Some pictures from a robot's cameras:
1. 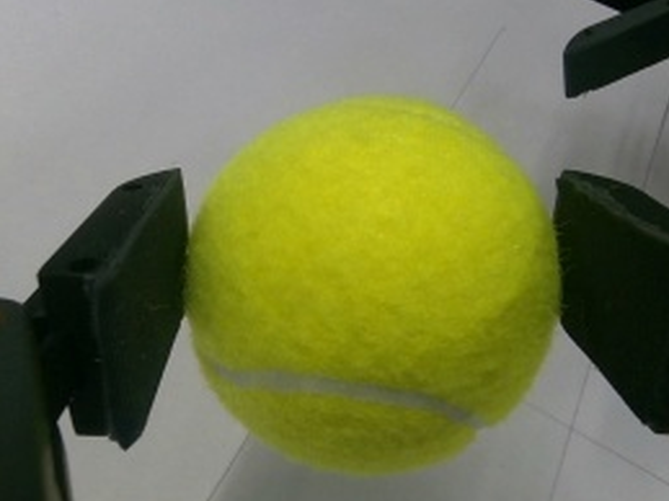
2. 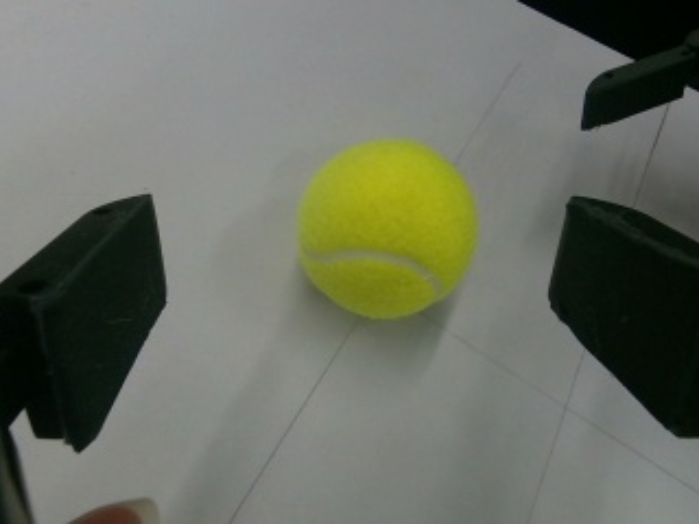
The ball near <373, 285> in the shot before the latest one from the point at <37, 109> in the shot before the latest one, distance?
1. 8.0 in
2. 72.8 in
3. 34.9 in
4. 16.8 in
1. 8.0 in

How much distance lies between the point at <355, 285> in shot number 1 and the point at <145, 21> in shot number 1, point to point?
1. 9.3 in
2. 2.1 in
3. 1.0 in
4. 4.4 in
1. 9.3 in

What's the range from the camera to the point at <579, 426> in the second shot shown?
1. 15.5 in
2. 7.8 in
2. 7.8 in

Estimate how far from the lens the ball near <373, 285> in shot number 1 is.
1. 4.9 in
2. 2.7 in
2. 2.7 in

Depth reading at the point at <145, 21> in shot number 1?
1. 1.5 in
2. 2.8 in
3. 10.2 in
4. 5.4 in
3. 10.2 in

